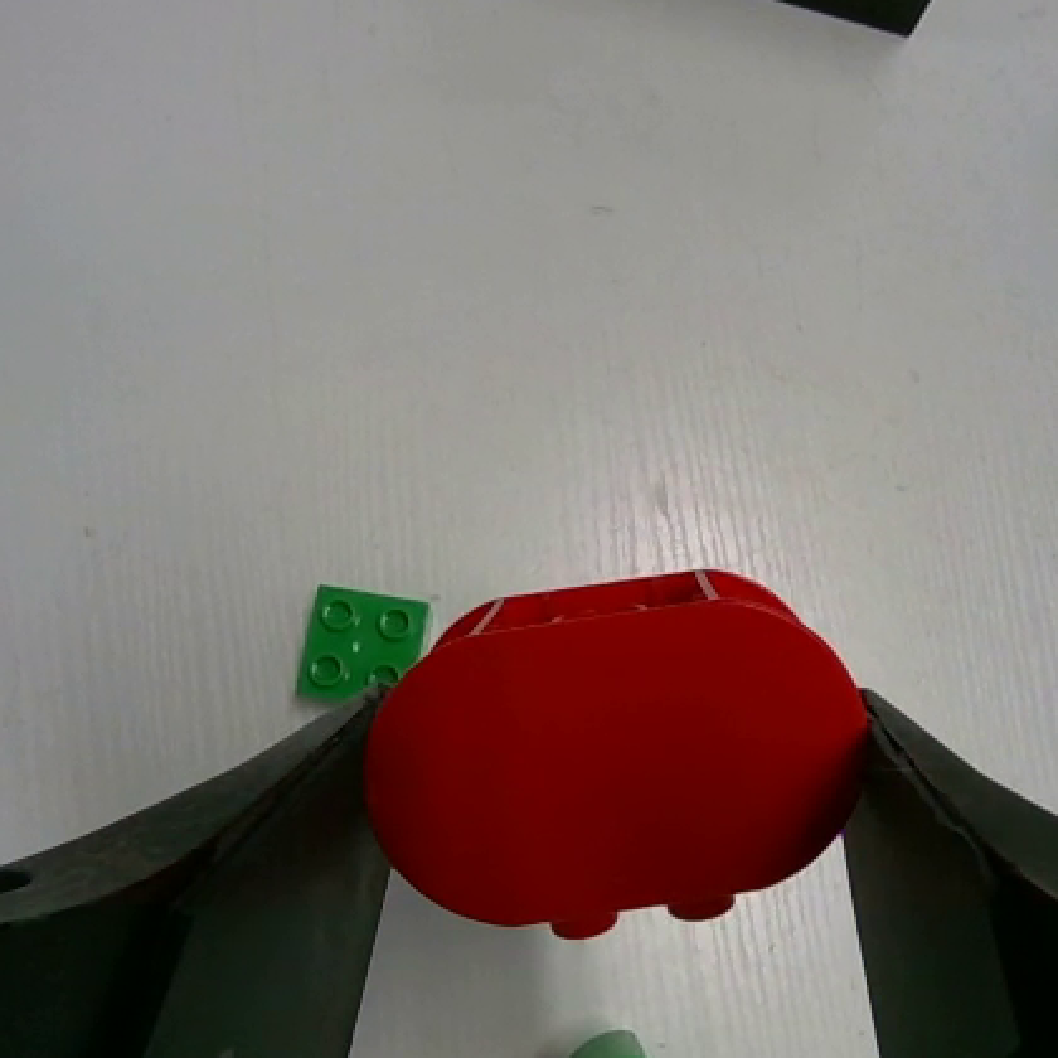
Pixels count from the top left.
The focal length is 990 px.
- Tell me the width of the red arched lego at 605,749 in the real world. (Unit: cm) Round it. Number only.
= 4
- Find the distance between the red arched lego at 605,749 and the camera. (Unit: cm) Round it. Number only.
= 12
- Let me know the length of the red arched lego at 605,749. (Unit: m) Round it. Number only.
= 0.06
